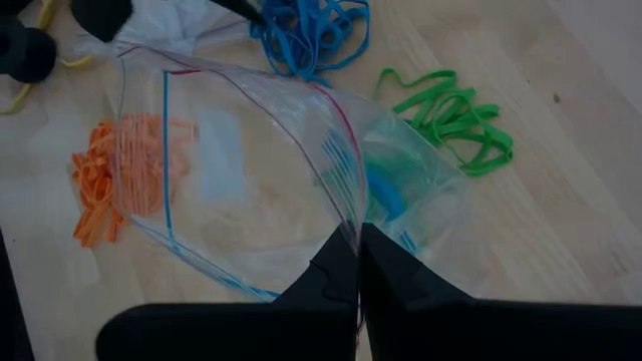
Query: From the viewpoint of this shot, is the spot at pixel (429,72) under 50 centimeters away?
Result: yes
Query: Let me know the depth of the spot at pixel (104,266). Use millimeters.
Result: roughly 338 millimeters
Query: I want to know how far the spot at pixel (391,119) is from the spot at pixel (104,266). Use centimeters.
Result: roughly 32.4 centimeters
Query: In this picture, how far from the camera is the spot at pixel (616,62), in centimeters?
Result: roughly 22.9 centimeters
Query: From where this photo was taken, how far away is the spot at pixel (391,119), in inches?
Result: roughly 10.3 inches
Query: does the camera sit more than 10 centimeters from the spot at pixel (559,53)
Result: yes
